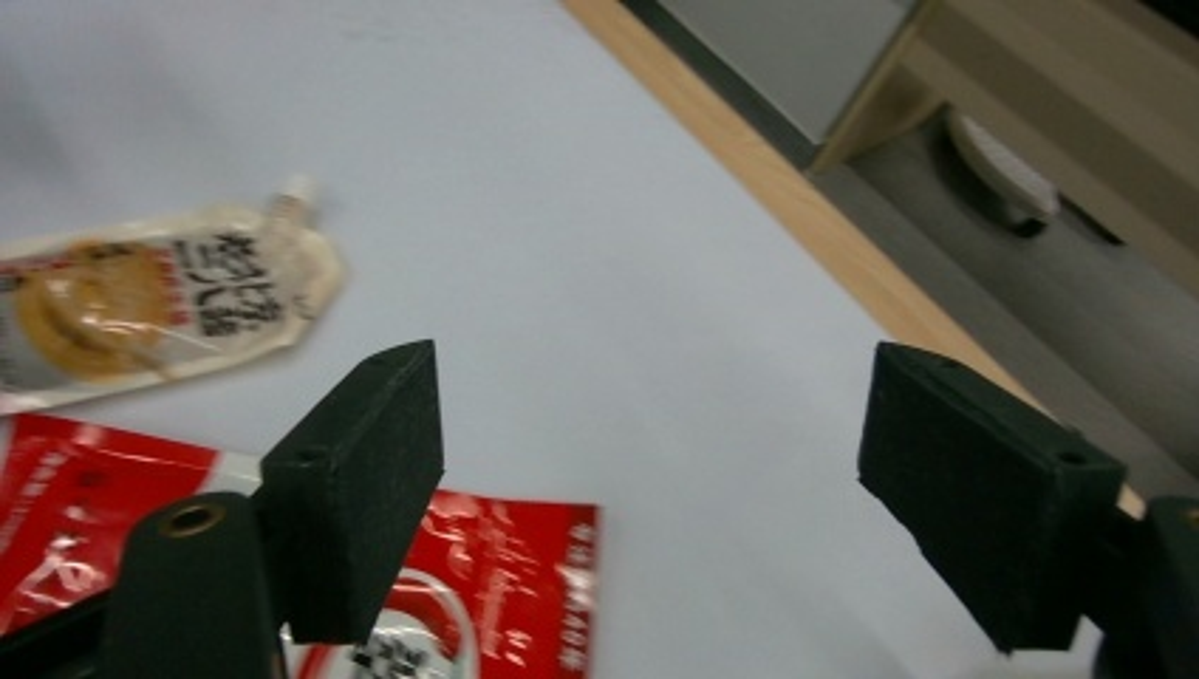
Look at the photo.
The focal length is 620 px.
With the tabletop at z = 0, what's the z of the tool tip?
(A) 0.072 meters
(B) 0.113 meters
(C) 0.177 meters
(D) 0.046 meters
(C)
